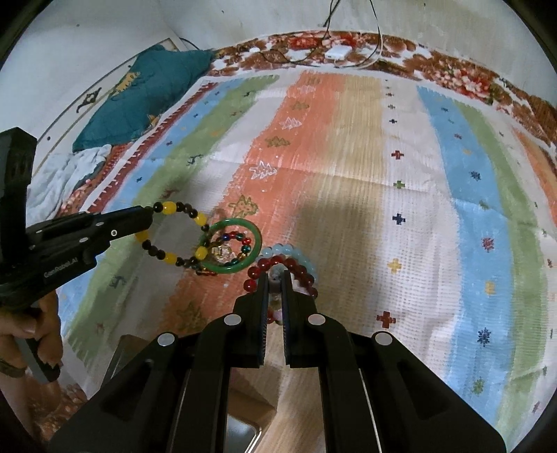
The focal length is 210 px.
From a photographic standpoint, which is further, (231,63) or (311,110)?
(231,63)

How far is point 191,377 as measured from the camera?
48mm

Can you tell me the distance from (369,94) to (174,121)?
0.504 m

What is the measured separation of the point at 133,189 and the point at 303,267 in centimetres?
36.8

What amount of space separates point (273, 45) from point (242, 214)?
83.9 cm

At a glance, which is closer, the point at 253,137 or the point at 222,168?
the point at 222,168

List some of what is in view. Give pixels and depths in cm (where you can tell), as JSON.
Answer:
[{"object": "small multicoloured bead ring", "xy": [237, 244]}, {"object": "striped cloth", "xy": [348, 174], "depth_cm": 27.1}, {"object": "pale blue bead bracelet", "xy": [296, 254]}]

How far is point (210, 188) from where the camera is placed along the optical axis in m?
0.306

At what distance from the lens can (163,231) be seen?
27.8 cm

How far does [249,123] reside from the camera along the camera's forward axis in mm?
385

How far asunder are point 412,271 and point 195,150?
0.401 m

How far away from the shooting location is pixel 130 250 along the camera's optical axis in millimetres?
274

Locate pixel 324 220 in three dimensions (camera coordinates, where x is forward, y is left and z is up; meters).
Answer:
(0.242, -0.054, 0.009)

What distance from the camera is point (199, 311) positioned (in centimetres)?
21.1

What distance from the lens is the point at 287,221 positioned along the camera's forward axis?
0.252 meters

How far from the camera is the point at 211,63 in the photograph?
676 millimetres

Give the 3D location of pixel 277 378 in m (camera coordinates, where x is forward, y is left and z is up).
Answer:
(0.163, 0.000, -0.139)

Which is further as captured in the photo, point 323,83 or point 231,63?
point 231,63
